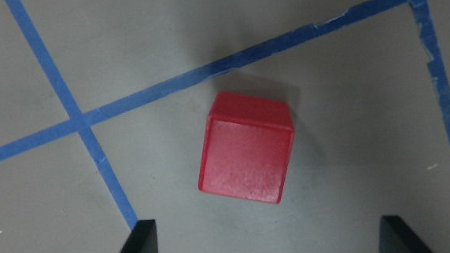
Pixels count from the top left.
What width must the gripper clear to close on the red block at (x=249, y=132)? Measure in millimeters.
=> 49 millimeters
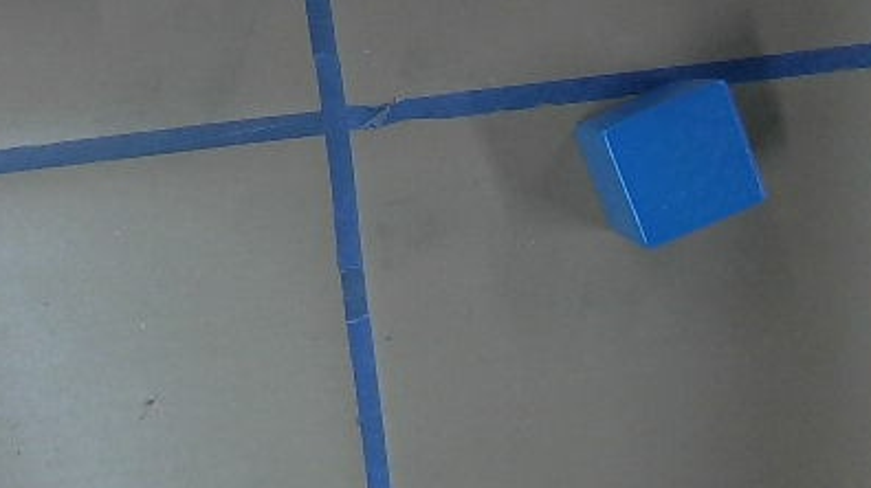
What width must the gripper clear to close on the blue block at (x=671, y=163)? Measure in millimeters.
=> 58 millimeters
